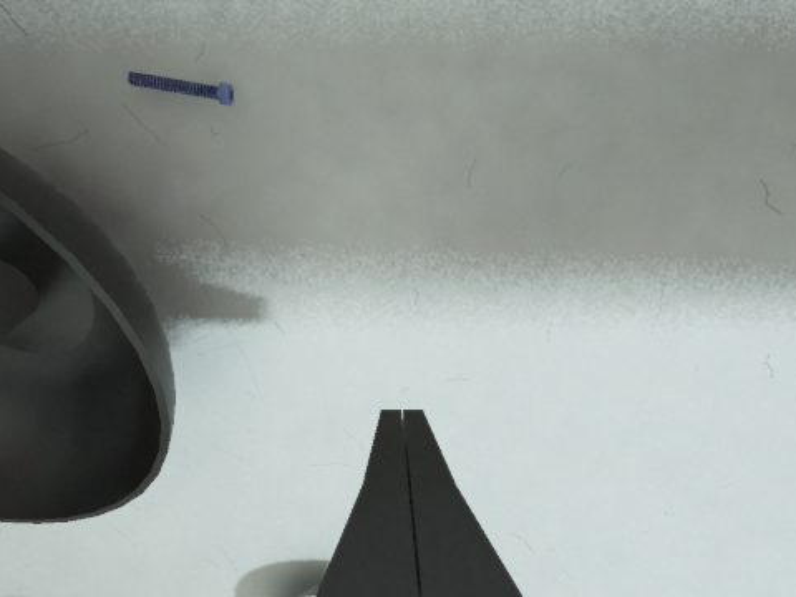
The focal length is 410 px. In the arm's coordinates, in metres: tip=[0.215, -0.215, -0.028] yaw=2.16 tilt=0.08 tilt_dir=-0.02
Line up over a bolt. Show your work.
Bolt: pixel (183, 87)
Where the gripper would land: (400, 319)
Gap right in the picture: about -0.071 m
Gap up in the picture: about 0.087 m
Picture right, in the arm's axes = (cos(yaw), sin(yaw)) = (cos(2.16), sin(2.16)) = (-0.556, 0.831)
Picture up, in the arm's axes = (-sin(yaw), cos(yaw)) = (-0.831, -0.556)
Move = gap right * picture right + gap up * picture up = -0.071 * (-0.556, 0.831) + 0.087 * (-0.831, -0.556) = (-0.033, -0.107) m
New position = tip + move = (0.215, -0.215) + (-0.033, -0.107) = (0.182, -0.322) m
Length of the move = sqrt((-0.033)^2 + (-0.107)^2) = 0.112 m
Lined up to begin with (within 0.02 m)? 0.112 >= 0.02, so no
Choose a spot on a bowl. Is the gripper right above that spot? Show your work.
Bowl: pixel (43, 382)
Where the gripper would land: (400, 319)
Gap right in the picture: about -0.168 m
Gap up in the picture: about -0.041 m
Picture right, in the arm's axes = (cos(yaw), sin(yaw)) = (cos(2.16), sin(2.16)) = (-0.556, 0.831)
Picture up, in the arm's axes = (-sin(yaw), cos(yaw)) = (-0.831, -0.556)
Move = gap right * picture right + gap up * picture up = -0.168 * (-0.556, 0.831) + (-0.041) * (-0.831, -0.556) = (0.127, -0.117) m
New position = tip + move = (0.215, -0.215) + (0.127, -0.117) = (0.342, -0.332) m
Length of the move = sqrt(0.127^2 + (-0.117)^2) = 0.173 m
Lined up (within 0.02 m)? 0.173 >= 0.02, so no
